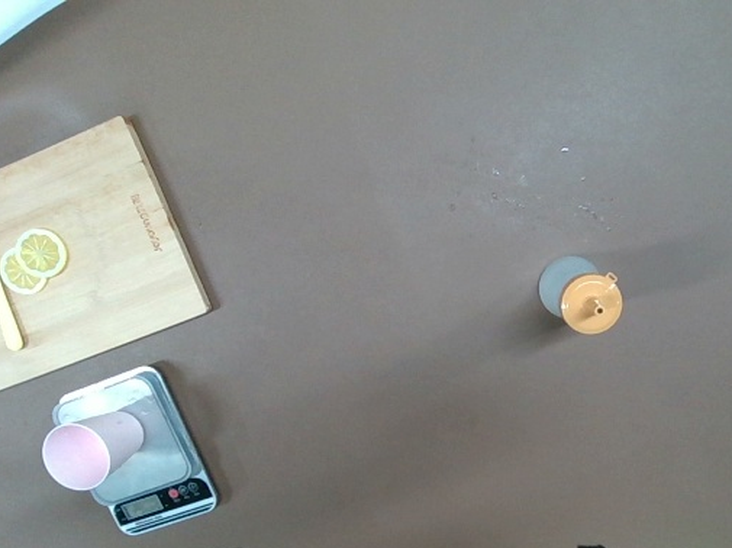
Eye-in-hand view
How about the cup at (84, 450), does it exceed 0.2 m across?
no
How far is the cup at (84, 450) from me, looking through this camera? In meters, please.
0.602 m
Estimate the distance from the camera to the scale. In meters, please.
0.716 m
